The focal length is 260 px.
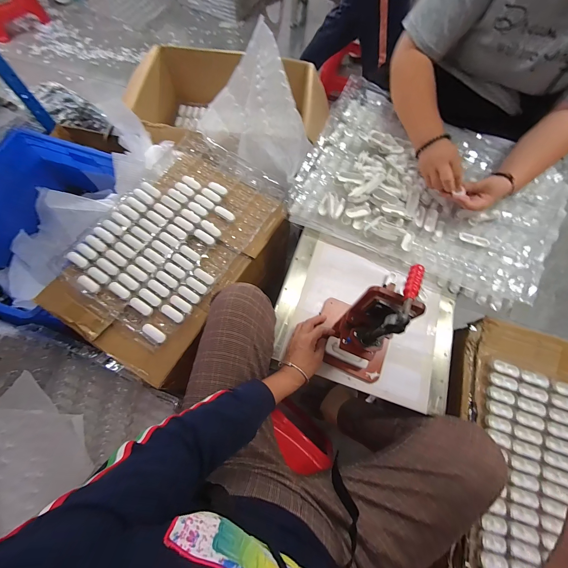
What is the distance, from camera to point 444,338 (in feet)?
1.95

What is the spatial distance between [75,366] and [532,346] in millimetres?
1142

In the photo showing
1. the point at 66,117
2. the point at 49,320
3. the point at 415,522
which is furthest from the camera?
the point at 66,117

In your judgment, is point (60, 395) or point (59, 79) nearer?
point (60, 395)

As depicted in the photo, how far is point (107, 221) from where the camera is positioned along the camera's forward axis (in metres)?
0.75

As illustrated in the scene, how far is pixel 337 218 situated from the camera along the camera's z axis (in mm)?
645

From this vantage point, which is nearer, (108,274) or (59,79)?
(108,274)

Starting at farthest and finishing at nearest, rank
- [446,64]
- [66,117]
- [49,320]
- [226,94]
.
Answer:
[66,117] > [226,94] > [49,320] > [446,64]

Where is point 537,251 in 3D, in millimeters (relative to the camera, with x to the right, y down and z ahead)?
(576, -75, 602)

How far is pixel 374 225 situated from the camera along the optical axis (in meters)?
0.64

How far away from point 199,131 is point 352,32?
0.84 metres

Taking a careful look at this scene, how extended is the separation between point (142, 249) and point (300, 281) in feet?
1.47

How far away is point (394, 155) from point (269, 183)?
1.190 ft

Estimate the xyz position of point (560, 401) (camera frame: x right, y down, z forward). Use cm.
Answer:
(64.0, 27.2, 61.3)

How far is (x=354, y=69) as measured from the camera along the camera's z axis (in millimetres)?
1737

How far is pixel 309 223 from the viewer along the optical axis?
676mm

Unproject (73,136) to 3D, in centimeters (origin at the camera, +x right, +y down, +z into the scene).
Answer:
(-91.3, -64.0, 114.7)

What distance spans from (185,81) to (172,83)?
2.75 inches

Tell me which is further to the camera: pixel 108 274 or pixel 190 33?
pixel 190 33

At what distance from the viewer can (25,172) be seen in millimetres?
1028

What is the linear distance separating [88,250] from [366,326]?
73.4 centimetres

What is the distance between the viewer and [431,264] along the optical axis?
624 mm

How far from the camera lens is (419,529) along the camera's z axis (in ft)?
1.34
